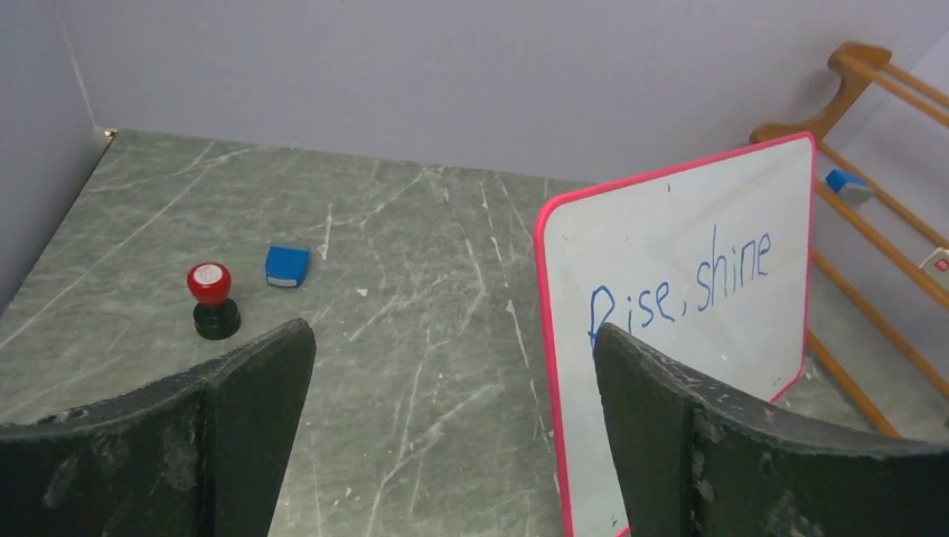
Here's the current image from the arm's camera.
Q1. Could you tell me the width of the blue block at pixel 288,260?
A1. 45 millimeters

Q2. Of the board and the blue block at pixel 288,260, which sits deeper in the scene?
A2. The blue block

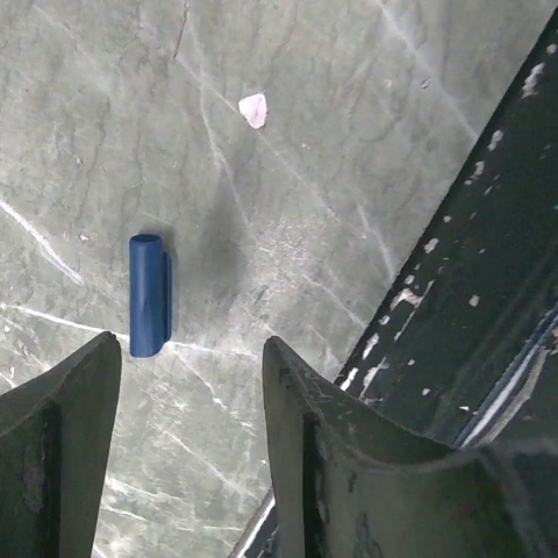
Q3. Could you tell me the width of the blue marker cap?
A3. 14 millimeters

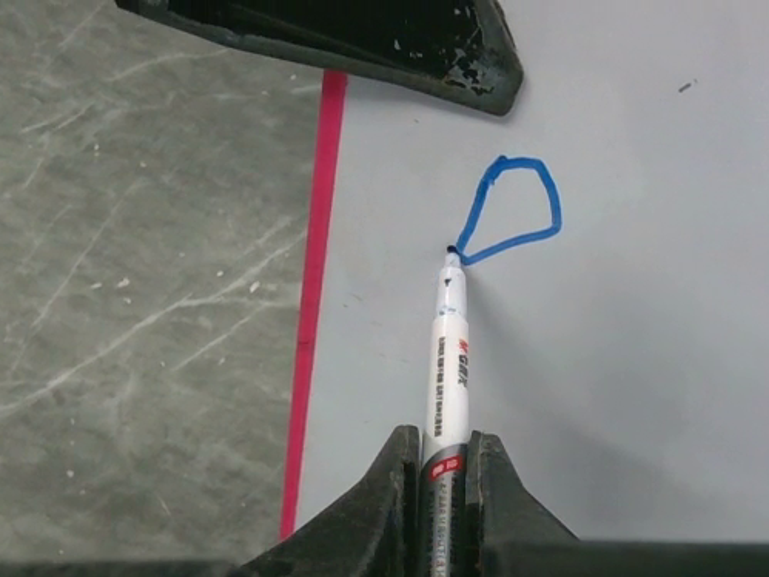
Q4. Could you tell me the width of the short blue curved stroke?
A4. 26 millimeters

